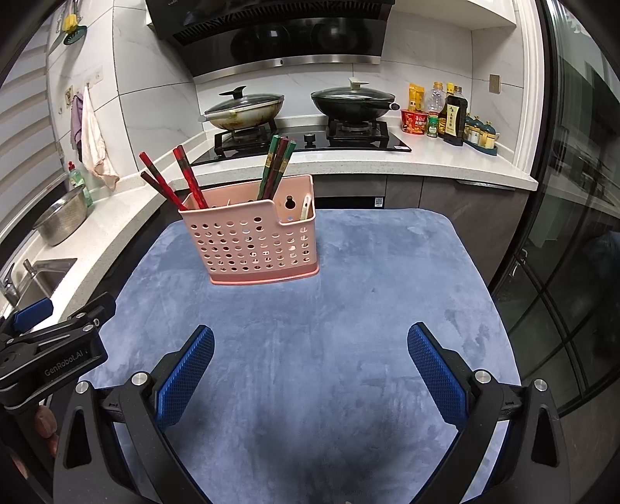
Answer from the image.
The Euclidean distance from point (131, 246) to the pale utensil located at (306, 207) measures 477 millimetres.
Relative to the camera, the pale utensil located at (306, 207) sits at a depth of 351 millimetres.
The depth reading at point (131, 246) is 489 millimetres.
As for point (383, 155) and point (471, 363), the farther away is point (383, 155).
